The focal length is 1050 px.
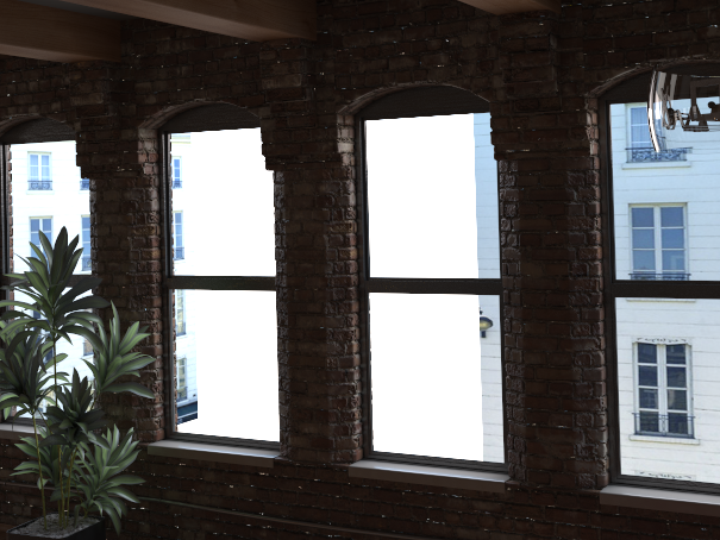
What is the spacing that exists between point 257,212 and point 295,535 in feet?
6.36

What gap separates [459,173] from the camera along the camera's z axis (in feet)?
19.3

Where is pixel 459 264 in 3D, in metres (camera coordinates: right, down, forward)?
(0.56, -0.03, 5.91)

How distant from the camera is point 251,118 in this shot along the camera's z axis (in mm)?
6492

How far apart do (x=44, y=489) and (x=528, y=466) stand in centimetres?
346

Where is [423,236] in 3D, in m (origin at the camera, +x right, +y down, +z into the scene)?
(0.36, -0.19, 6.01)

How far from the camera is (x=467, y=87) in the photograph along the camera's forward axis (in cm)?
556

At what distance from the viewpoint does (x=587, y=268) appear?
17.7ft

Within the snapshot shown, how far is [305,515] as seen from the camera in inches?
248

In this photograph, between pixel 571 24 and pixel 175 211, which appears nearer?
pixel 571 24

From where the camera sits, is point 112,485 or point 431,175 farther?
point 112,485

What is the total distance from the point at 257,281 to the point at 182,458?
1.21m

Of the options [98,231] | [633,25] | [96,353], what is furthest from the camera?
[98,231]

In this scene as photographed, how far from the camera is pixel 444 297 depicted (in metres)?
5.95

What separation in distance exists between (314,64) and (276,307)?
4.83 feet

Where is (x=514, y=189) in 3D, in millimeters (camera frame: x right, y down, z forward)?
(818, -424, 5529)

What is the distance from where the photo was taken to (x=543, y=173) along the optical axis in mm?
5433

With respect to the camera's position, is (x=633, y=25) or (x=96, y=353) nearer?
(x=633, y=25)

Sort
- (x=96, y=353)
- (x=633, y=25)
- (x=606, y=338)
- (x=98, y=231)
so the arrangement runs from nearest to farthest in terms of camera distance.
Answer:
(x=633, y=25) < (x=606, y=338) < (x=96, y=353) < (x=98, y=231)

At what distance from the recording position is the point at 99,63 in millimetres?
6574

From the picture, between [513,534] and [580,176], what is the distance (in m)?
1.92

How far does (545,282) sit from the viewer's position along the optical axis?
5470 millimetres

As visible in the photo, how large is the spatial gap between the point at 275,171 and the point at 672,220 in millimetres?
2354
